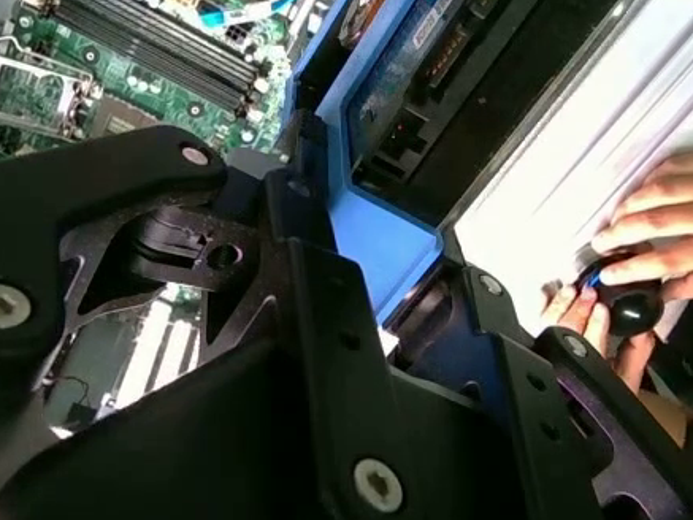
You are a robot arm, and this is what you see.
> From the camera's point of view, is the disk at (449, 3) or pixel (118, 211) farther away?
disk at (449, 3)
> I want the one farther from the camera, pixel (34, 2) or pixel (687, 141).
pixel (687, 141)
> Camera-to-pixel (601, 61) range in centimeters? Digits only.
41.7
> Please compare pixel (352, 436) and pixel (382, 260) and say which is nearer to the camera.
pixel (352, 436)
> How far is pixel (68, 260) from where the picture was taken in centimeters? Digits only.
8.5
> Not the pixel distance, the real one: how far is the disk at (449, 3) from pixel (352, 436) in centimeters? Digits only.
9.1
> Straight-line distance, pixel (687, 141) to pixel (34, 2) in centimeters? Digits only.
44.5
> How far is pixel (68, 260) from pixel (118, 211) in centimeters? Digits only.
1.0
